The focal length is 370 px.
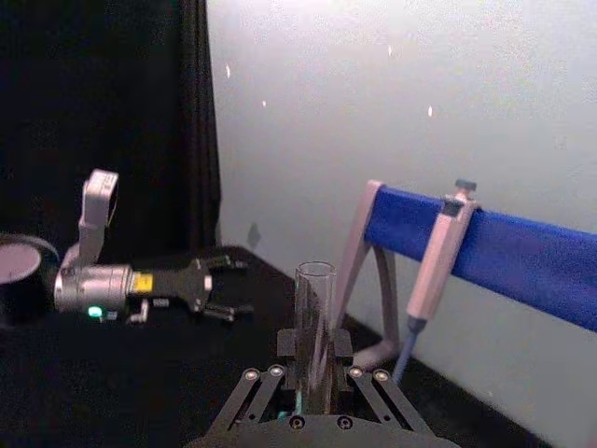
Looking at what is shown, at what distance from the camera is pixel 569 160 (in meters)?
0.37

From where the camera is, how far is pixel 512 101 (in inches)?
15.86

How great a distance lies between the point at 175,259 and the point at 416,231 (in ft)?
2.15

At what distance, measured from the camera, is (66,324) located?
608 millimetres

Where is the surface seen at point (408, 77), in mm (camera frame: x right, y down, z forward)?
(155, -203, 508)

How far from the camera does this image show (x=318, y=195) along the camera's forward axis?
2.324 feet

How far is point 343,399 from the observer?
137 mm

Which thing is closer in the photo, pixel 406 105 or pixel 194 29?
pixel 406 105

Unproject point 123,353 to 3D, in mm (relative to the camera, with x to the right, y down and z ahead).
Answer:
(-256, 191, 541)

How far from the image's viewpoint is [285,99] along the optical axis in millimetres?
748

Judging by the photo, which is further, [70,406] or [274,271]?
[274,271]

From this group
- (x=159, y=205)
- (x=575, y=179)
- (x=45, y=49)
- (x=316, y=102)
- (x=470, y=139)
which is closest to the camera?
(x=575, y=179)

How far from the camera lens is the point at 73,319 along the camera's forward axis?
622 mm

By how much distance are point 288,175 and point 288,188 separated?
28mm

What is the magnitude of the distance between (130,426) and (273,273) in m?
0.46

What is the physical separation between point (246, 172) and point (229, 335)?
45.4 cm

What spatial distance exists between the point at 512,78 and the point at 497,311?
10.71 inches

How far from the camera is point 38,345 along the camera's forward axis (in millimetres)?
550

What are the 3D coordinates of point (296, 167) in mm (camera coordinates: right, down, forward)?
(-1, -116, 755)

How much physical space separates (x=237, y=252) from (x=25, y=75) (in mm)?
628

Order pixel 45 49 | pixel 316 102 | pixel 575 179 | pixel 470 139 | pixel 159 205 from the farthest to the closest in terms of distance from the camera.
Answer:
pixel 159 205, pixel 45 49, pixel 316 102, pixel 470 139, pixel 575 179

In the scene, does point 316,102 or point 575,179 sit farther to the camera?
point 316,102

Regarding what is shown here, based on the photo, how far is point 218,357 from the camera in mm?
541
